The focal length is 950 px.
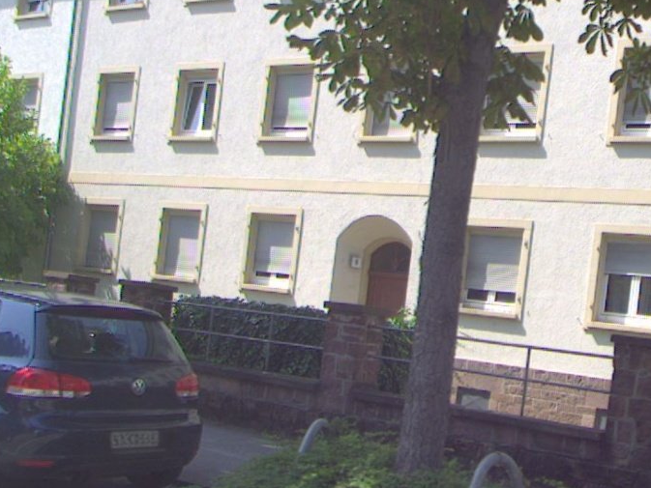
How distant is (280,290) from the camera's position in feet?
65.2

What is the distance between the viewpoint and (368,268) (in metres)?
19.4

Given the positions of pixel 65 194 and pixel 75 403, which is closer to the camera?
pixel 75 403

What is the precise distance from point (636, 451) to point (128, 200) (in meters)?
16.8

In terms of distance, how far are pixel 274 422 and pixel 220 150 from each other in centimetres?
1108

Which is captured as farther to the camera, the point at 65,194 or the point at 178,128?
the point at 65,194

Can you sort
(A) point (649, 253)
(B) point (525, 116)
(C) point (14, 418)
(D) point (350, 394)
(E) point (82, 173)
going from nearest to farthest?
(B) point (525, 116)
(C) point (14, 418)
(D) point (350, 394)
(A) point (649, 253)
(E) point (82, 173)

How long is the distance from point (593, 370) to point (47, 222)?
15055 millimetres

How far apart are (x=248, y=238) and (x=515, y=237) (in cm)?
631

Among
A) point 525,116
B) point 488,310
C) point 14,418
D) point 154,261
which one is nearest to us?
point 525,116

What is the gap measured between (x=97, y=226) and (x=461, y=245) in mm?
19567

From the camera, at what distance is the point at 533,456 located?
9.17 metres

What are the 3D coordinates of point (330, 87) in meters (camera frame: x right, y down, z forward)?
(0.05, -0.90, 5.96)

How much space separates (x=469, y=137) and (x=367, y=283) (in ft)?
45.3

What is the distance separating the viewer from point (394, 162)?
18.5 meters

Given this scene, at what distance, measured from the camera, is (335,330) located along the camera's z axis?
1111 centimetres

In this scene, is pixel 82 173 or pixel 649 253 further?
pixel 82 173

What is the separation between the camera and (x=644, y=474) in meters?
8.38

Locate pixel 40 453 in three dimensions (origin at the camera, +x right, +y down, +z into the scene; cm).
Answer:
(-184, 134, 658)

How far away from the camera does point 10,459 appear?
6.60m

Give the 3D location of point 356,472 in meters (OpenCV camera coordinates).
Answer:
(0.18, 1.28, 5.55)

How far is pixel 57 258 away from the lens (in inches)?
975

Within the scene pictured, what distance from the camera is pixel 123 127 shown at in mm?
24060
